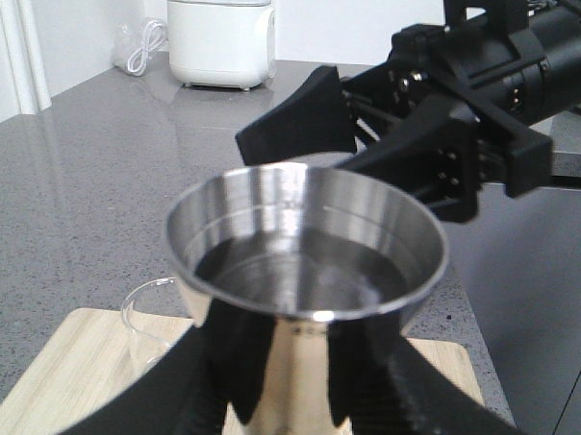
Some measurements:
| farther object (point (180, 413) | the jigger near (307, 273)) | The jigger near (307, 273) |
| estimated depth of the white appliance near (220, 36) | 82.7 cm |
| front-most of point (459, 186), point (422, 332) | Point (459, 186) |
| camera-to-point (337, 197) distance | 11.1 cm |
